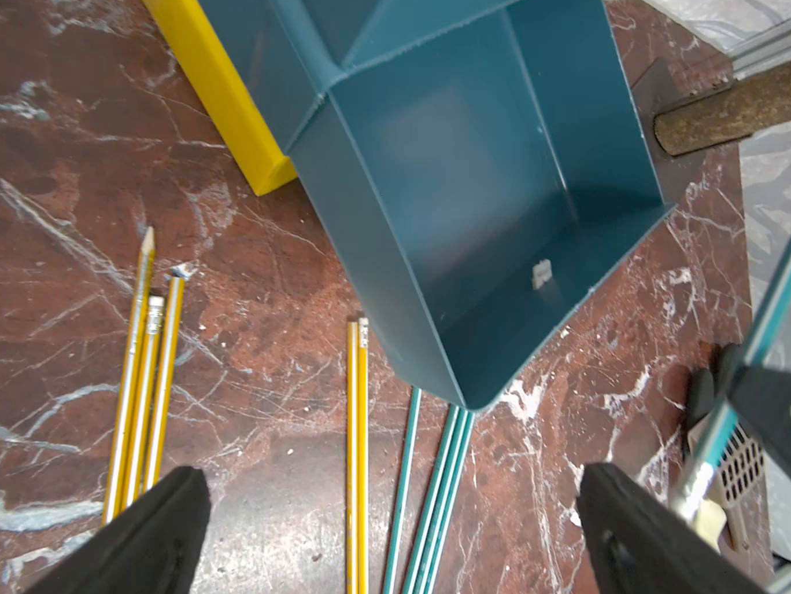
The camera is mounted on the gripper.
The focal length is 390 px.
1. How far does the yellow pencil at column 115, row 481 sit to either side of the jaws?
Left 144 mm
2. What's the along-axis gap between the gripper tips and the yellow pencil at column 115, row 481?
70 mm
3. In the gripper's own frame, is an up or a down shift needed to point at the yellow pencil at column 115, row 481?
Down
